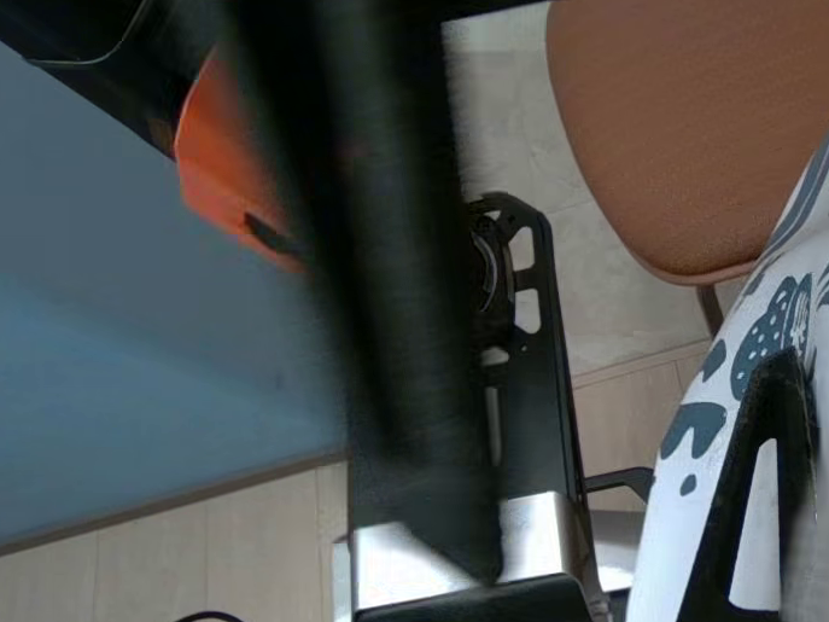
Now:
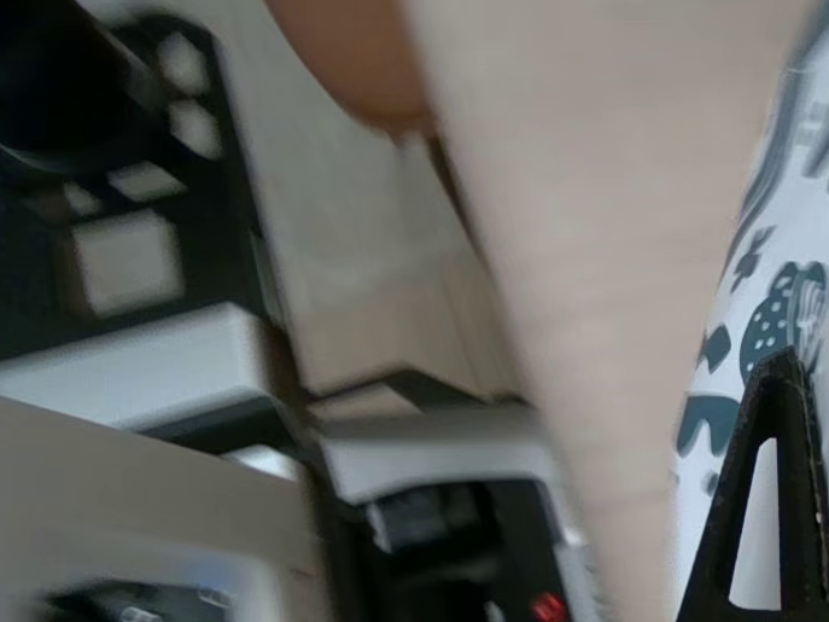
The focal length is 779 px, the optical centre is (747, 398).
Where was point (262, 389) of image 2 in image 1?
[569, 572]
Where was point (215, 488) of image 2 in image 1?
out of view
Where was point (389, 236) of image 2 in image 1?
[634, 319]
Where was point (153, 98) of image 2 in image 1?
[501, 289]
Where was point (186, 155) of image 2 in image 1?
[520, 335]
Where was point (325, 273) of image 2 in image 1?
[575, 349]
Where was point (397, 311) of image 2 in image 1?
[635, 391]
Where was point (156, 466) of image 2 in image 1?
out of view
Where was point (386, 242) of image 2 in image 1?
[631, 324]
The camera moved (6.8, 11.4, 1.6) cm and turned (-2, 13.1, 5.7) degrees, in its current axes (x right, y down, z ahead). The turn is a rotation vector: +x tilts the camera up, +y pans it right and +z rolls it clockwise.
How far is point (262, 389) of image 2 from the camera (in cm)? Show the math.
In image 1: (569, 572)
Lens distortion: small
Without the rotation = (569, 572) rotated by (2, -13.1, -5.7) degrees = (389, 584)
Disparity in y = 584 - 389 = 195 px
Pixels from centre = 584 - 398 = 186 px
Depth = (focal length * move down - pixels from centre * move ahead) / disparity = (779 * 11.4 - 186 * 1.6) / 195 = (8880.6 - 297.6) / 195 = 8583 / 195 = 44.0 cm
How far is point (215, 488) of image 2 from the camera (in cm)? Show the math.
In image 1: out of view, so can't triangulate
Depth by eye ~ 35.6 cm
